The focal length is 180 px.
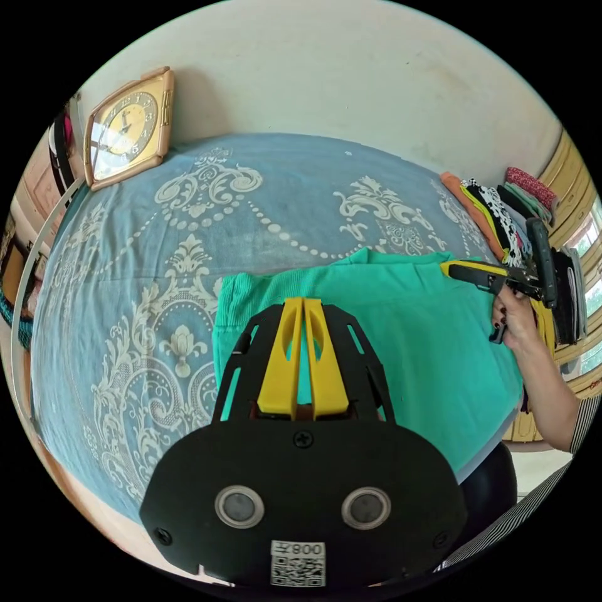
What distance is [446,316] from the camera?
24.5 cm

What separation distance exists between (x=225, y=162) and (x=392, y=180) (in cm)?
47.6

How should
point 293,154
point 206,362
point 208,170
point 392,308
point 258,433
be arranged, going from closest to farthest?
point 258,433, point 206,362, point 392,308, point 208,170, point 293,154

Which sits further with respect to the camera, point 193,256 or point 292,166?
point 292,166

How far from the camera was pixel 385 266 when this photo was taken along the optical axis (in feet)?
0.846

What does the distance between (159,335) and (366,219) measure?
40.5 cm

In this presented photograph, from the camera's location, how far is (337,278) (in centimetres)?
23.7

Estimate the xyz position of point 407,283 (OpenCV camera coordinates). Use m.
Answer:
(0.166, -0.035, 0.252)

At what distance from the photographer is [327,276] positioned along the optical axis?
0.773ft

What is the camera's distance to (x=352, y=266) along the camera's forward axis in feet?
0.807

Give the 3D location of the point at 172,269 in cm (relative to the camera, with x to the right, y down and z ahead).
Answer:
(-20.3, -5.6, 22.3)

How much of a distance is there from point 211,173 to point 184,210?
14.1 cm

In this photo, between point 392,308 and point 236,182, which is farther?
point 236,182

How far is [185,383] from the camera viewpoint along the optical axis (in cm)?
17.3

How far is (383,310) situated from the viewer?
0.229m

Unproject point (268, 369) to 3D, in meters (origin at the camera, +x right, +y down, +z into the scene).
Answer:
(-0.016, 0.028, 0.074)

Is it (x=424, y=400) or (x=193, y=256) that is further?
(x=193, y=256)

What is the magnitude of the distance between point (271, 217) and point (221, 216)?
9.2 cm

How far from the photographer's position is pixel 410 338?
0.223 metres

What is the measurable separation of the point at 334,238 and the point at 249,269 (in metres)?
0.150

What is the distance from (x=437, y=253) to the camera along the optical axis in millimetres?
298

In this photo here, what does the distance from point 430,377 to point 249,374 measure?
0.266 metres

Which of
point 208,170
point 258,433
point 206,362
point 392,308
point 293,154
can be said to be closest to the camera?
point 258,433
